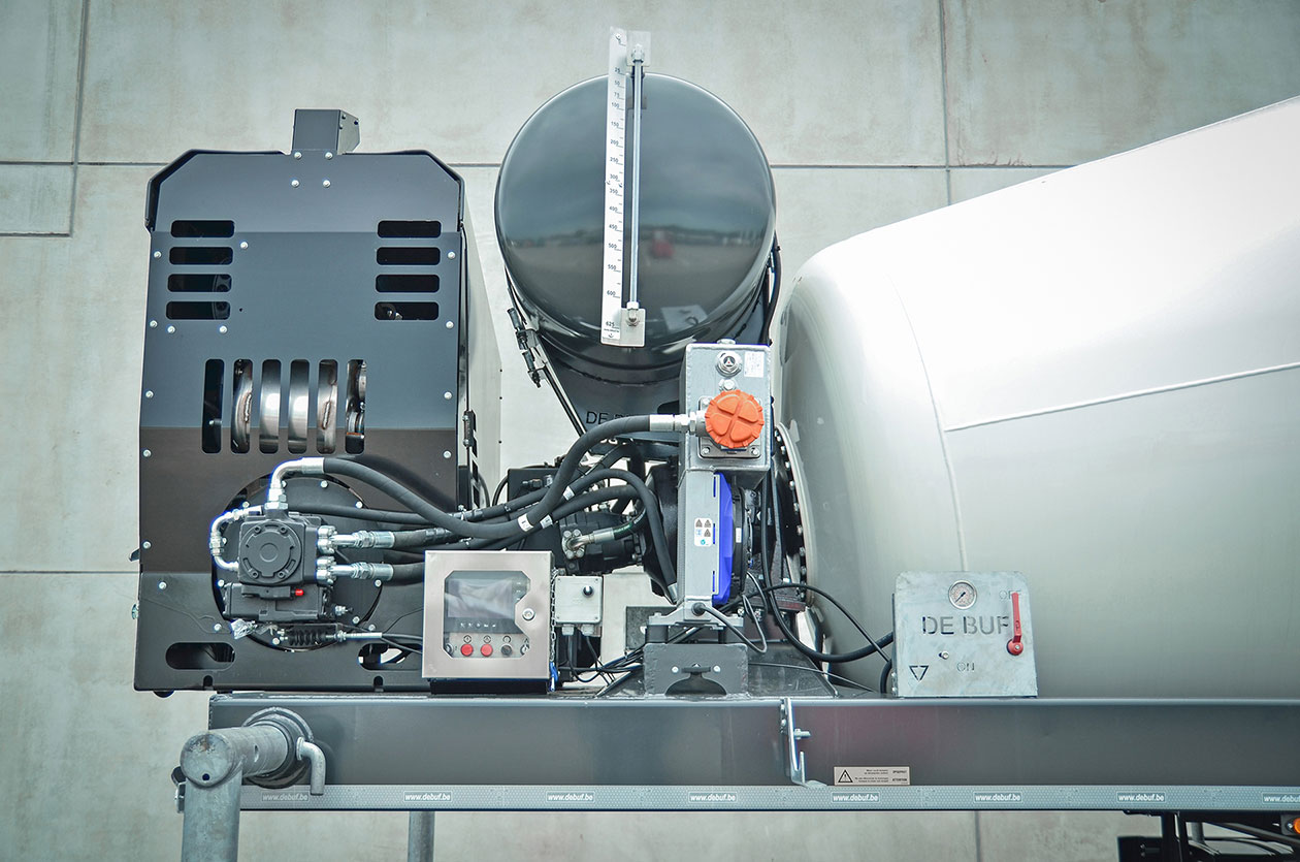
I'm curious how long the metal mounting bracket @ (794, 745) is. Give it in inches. About 6.9 inches.
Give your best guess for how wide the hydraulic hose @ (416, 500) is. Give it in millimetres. Best guess: 34 millimetres.
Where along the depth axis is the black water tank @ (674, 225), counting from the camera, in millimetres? Roughly 3315 millimetres from the viewpoint.
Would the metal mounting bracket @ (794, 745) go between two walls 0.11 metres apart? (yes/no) Yes.
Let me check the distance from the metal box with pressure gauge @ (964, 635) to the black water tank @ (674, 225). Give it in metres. 1.096 metres or so.
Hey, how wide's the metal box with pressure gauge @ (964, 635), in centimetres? roughly 28.7 centimetres
